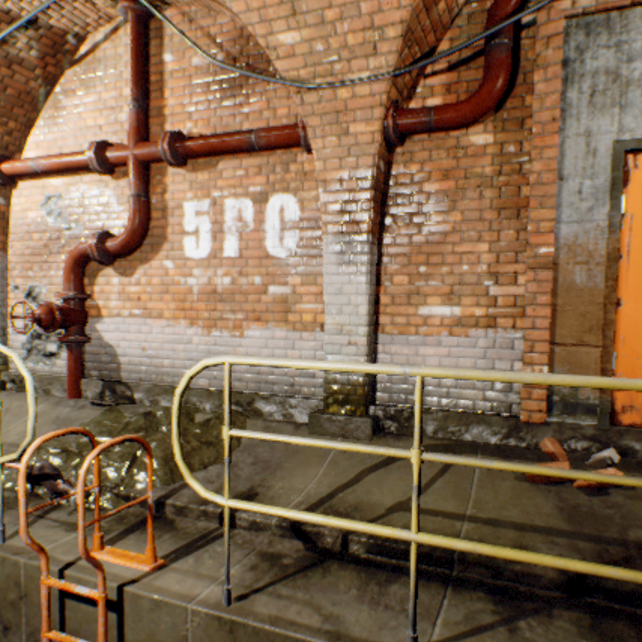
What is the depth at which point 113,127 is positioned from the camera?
5814mm

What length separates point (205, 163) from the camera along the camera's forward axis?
5292mm

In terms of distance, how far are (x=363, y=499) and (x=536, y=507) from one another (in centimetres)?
125

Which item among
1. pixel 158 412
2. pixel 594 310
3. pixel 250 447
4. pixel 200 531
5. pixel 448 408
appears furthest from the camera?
pixel 158 412

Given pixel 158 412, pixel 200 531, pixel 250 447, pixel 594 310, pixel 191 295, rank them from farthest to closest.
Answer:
1. pixel 191 295
2. pixel 158 412
3. pixel 250 447
4. pixel 594 310
5. pixel 200 531

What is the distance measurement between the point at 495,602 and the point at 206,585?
5.26 ft

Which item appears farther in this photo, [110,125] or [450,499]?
[110,125]

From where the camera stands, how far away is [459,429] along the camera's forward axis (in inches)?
161

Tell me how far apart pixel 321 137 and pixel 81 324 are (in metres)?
3.63

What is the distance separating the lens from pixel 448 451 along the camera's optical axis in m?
3.92

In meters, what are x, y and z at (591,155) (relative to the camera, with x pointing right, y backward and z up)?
(2.13, -3.66, 1.29)

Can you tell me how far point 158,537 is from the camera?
331 cm

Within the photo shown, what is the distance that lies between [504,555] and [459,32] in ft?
13.6

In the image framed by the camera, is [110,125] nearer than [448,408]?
No

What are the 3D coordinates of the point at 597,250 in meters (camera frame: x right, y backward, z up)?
(2.18, -3.63, 0.55)

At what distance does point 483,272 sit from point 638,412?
1.65m

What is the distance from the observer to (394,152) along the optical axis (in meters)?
4.41

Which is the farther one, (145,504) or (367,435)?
(367,435)

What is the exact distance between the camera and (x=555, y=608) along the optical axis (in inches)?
94.3

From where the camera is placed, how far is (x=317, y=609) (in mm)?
2452

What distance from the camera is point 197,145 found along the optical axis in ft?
16.7

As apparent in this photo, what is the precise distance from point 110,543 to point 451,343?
301 centimetres

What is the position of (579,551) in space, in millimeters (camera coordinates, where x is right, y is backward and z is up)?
(1586, -2748, -1409)
